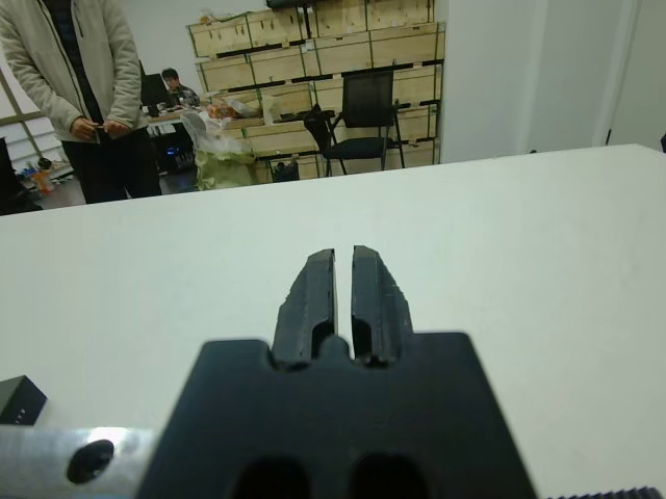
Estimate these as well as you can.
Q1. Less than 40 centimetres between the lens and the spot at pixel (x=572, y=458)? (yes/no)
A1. yes

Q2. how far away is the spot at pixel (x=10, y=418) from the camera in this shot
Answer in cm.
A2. 17.9 centimetres

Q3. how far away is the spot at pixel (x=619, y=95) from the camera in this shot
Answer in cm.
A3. 233.1 centimetres

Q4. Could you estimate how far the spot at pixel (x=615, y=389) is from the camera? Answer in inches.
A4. 6.8 inches

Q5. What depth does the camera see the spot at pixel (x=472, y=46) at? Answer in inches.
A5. 90.8 inches

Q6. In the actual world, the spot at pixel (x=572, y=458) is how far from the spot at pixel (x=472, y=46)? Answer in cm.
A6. 291.5 centimetres

